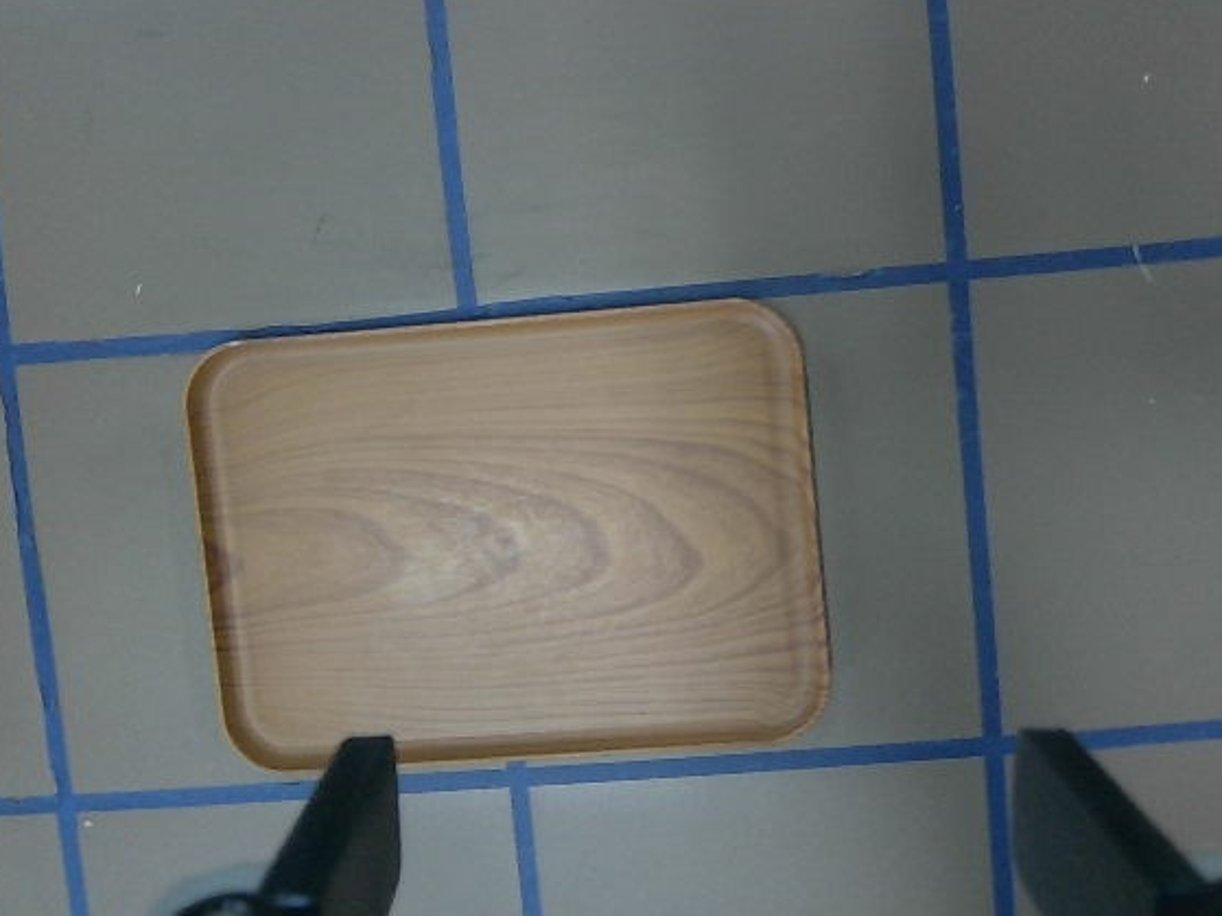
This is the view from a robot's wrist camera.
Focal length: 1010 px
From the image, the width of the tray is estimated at 22.2 centimeters.
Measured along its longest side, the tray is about 31.1 centimeters.
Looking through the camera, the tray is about 51.6 centimeters away.
